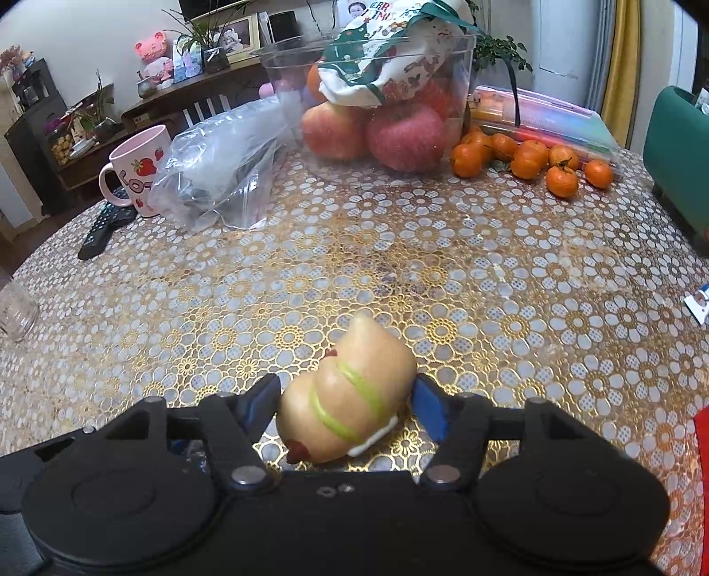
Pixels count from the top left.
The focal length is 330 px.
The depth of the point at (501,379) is 17.4cm.
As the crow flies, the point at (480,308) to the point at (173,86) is 192.5cm.
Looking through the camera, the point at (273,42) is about 125.0cm away.
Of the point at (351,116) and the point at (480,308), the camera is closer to the point at (480,308).
